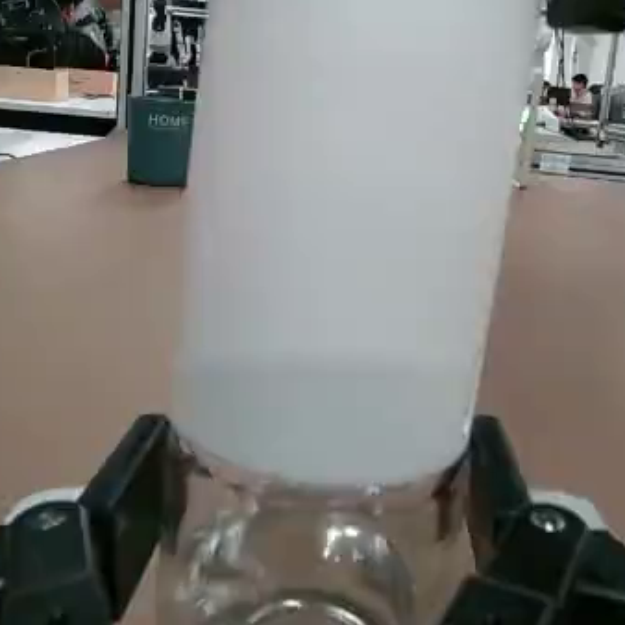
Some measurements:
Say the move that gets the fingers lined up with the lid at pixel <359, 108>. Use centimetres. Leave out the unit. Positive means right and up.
(0.9, 7.2)
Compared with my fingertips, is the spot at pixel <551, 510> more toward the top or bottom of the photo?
bottom
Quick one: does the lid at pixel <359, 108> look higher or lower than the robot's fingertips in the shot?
higher
